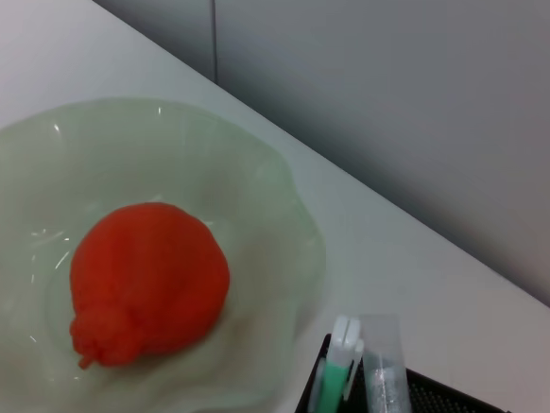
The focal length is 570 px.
- distance from camera to the art knife @ column 333, row 382, in m? Reply in plain English.
- From the lens, the art knife @ column 333, row 382 is about 0.203 meters away.
- distance from camera to the spot at pixel column 130, row 199, in m? Reply in plain English.
- From the lens, the spot at pixel column 130, row 199 is about 0.373 meters away.
- distance from camera to the spot at pixel column 292, row 180, in m? Reply in plain English.
- From the lens, the spot at pixel column 292, row 180 is about 0.335 meters away.
- distance from camera to the spot at pixel column 517, row 88, in m? Reply in plain English.
- From the lens, the spot at pixel column 517, row 88 is about 0.317 meters away.
- distance from camera to the spot at pixel column 511, row 367, in m? Reply in plain English.
- From the lens, the spot at pixel column 511, row 367 is about 0.328 meters away.
- distance from camera to the spot at pixel column 410, row 171, in m? Reply in plain English.
- From the lens, the spot at pixel column 410, row 171 is about 0.411 meters away.
- Tell me how far into the scene the spot at pixel column 499, row 190 sits, measured from the camera. In m, please. Reply in plain English.
- In camera coordinates, the spot at pixel column 499, row 190 has a depth of 0.367 meters.
- Checking: how far is the spot at pixel column 522, row 235 from my camera right now, in m? Reply in plain English.
- The picture puts the spot at pixel column 522, row 235 at a depth of 0.372 meters.
